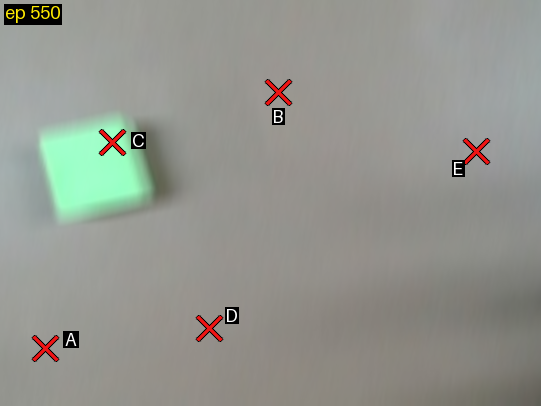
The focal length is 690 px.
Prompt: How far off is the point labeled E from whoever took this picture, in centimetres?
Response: 54.3 centimeters

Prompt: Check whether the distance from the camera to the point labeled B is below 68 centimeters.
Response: Yes

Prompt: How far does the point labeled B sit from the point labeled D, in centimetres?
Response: 19.4 centimeters

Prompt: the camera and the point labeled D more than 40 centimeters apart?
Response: Yes

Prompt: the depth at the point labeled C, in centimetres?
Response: 47.3 centimeters

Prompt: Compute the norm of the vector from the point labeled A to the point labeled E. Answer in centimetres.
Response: 37.6 centimeters

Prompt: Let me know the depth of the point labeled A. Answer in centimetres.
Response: 53.9 centimeters

